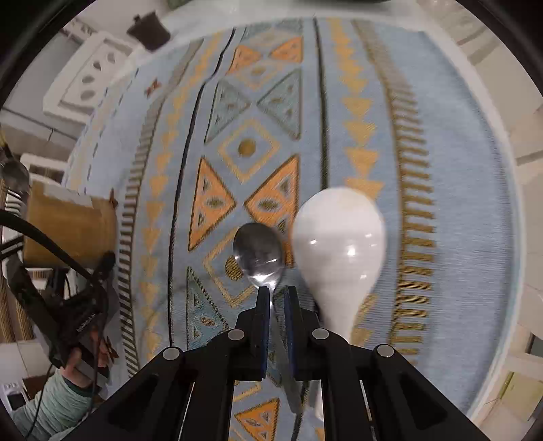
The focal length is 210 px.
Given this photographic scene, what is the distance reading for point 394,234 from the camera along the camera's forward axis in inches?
5.42

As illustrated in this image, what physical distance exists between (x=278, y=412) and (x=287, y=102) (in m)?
0.291

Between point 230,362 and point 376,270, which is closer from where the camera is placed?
point 230,362

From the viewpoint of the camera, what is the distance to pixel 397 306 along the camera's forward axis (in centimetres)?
13.3

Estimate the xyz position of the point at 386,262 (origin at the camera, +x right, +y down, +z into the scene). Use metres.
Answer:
(0.085, 0.016, 0.138)

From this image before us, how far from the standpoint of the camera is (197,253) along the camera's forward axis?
0.576ft

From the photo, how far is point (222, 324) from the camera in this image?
166mm

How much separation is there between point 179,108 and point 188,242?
6.60 inches

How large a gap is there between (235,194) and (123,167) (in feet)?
0.603

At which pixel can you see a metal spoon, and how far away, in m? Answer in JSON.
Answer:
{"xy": [258, 253], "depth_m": 0.153}

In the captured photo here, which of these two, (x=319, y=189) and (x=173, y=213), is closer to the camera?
(x=319, y=189)

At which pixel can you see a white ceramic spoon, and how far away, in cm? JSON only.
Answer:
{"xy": [339, 244], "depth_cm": 13.6}

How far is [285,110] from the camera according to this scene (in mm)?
166

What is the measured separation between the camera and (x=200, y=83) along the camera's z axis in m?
0.200

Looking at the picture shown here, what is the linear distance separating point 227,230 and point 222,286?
47 mm

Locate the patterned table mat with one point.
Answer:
[451,142]

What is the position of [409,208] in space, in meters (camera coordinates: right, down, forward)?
(0.106, -0.024, 0.135)

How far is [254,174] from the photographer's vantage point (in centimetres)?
16.9

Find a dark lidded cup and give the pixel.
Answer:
(149, 26)

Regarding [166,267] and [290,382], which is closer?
[290,382]

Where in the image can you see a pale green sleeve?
(51, 403)

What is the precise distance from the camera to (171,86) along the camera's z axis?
21.9 cm
